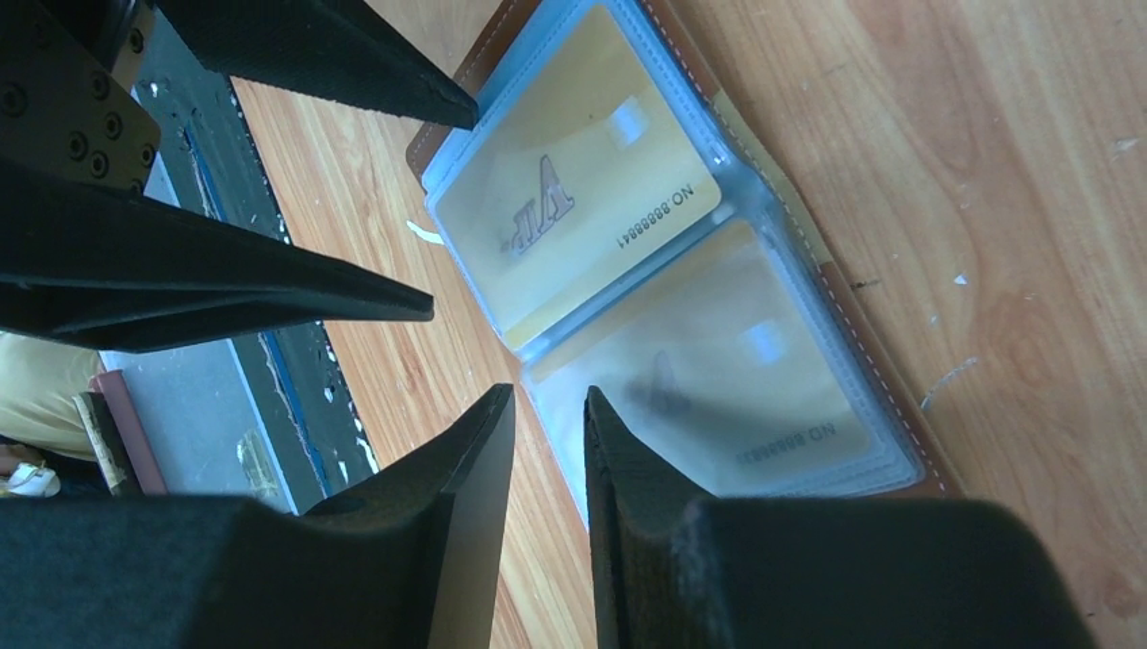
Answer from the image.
Give the depth of the gold credit card at 583,185 relative to the camera. In m, please. Leave out the unit. 0.144
What is the depth value of the card holder at 614,206 (m)? Leave out the unit. 0.139
Is the gold credit card at 583,185's width bigger than 0.11 meters? No
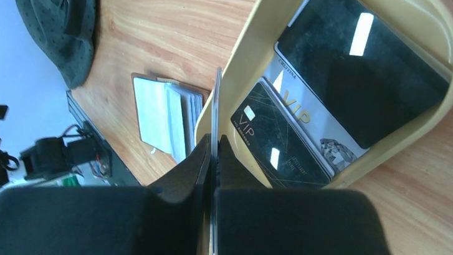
Give the depth of the pale VIP card at 338,147 relative to the camera. In m, please. Leave out the unit. 0.166
